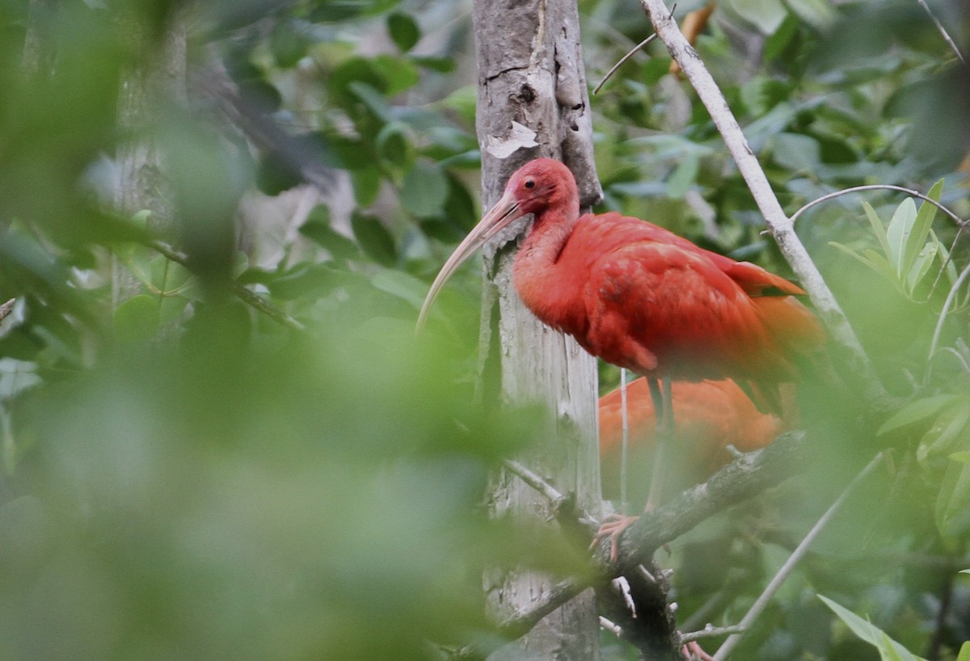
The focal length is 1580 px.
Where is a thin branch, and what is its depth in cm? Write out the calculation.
Location: (791, 563)
Opposite edges: (716, 660), (879, 452)
Size in pixels = sqrt((879 - 716)**2 + (660 - 452)**2) = 264 px
True size ~ 21.9 cm
Distance from the camera = focal length * true size / size in pixels = 1580 * 21.9 / 264 = 131.1 cm
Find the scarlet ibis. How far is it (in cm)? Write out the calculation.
Location: (642, 292)
Opposite edges: (479, 222), (808, 355)
Size in pixels = sqrt((808 - 479)**2 + (355 - 222)**2) = 355 px
True size ~ 34.0 cm
Distance from the camera = focal length * true size / size in pixels = 1580 * 34.0 / 355 = 151.3 cm
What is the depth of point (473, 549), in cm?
65.5
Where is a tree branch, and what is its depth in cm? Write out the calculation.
Location: (707, 500)
Opposite edges: (600, 562), (804, 442)
Size in pixels = sqrt((804 - 600)**2 + (562 - 442)**2) = 237 px
True size ~ 18.3 cm
Distance from the camera = focal length * true size / size in pixels = 1580 * 18.3 / 237 = 122.0 cm
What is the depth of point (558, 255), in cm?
157.6
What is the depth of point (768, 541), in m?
1.845
